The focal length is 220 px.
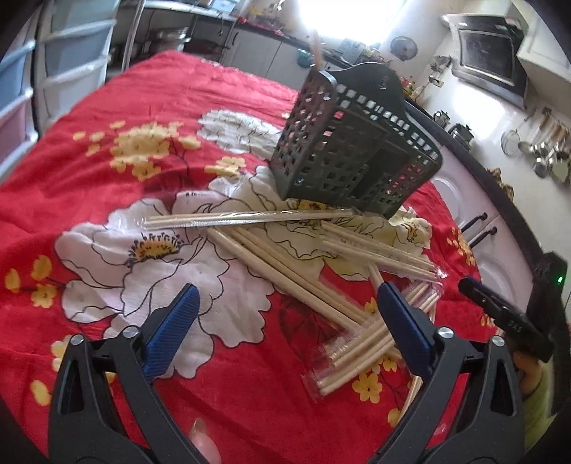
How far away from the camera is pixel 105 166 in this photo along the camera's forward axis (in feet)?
0.460

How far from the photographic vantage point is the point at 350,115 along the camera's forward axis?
0.149 m

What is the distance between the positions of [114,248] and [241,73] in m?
0.543

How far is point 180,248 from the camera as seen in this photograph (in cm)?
13.5

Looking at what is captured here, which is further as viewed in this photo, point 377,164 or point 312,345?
point 377,164

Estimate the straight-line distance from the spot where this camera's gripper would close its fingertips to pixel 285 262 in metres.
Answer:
0.036

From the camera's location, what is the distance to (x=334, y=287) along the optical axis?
17.0cm

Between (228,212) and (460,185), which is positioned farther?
(460,185)

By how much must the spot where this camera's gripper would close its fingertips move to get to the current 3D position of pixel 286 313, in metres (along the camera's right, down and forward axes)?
(0.001, 0.022, 0.008)

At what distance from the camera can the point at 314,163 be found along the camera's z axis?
0.184 m

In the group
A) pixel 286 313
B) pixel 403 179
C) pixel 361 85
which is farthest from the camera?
pixel 403 179

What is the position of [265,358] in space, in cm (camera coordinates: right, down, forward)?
(-1.1, 7.7, 11.3)

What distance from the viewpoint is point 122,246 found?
108 millimetres

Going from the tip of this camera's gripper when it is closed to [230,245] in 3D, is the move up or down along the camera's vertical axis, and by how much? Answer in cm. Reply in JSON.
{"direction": "up", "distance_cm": 2.2}

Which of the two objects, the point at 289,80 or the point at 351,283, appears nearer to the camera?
the point at 351,283

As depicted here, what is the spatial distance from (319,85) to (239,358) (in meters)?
0.206

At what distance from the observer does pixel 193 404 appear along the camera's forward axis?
79 mm

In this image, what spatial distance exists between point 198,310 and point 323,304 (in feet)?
0.291

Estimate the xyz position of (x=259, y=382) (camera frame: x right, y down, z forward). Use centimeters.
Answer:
(-1.4, 8.7, 10.2)

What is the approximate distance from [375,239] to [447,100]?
1960mm

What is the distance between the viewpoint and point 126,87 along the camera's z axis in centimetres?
22.6

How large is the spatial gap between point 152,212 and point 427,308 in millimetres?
267

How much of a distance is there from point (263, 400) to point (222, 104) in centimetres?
35.5

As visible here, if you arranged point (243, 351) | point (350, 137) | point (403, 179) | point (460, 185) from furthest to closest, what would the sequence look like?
point (460, 185), point (403, 179), point (350, 137), point (243, 351)

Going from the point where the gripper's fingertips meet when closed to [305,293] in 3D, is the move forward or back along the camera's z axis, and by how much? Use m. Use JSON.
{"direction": "forward", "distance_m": 0.024}

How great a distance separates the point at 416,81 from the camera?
1.633m

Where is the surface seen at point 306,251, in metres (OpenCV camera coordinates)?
(0.018, 0.020, 0.180)
